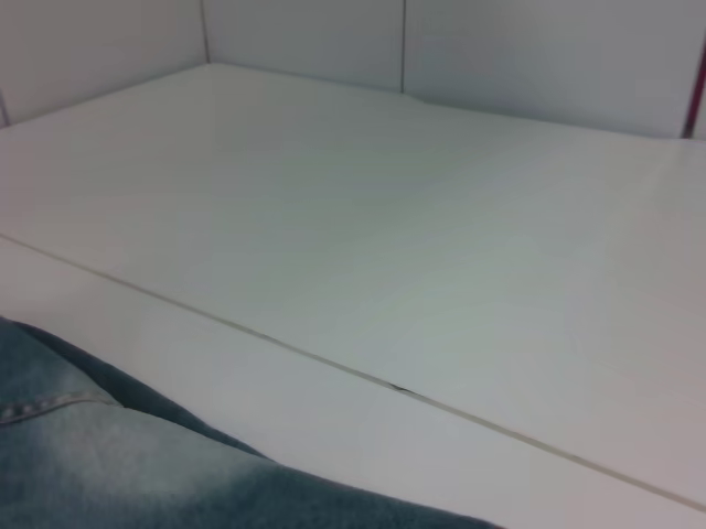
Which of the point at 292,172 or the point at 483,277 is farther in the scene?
the point at 292,172

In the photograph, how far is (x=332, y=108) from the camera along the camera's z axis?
37.97 inches

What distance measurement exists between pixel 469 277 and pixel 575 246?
0.379 ft

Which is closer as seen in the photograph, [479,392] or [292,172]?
[479,392]

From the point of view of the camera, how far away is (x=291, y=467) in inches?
15.01

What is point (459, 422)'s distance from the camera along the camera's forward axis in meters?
0.412

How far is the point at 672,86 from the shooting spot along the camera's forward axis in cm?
81.1

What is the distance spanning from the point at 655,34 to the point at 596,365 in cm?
51.1

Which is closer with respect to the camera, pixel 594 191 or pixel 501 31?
pixel 594 191

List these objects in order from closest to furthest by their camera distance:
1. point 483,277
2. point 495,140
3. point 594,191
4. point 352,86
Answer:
point 483,277, point 594,191, point 495,140, point 352,86

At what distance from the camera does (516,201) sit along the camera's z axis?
2.277ft

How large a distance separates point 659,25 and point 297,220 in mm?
491

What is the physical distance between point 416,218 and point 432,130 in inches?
10.24

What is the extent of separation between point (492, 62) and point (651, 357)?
55.5 centimetres

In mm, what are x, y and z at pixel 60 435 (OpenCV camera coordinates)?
(-174, 99, 393)

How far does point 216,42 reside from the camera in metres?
1.127

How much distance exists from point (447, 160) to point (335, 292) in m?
0.315

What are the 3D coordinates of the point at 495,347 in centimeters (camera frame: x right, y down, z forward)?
(9.7, 5.8, 47.8)

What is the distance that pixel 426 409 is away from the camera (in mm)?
422

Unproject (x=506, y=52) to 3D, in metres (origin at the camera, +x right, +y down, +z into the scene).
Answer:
(0.194, -0.284, 0.889)

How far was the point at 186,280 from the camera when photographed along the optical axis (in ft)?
1.845

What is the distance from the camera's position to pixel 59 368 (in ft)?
1.436

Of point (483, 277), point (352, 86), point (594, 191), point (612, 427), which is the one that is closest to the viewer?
point (612, 427)
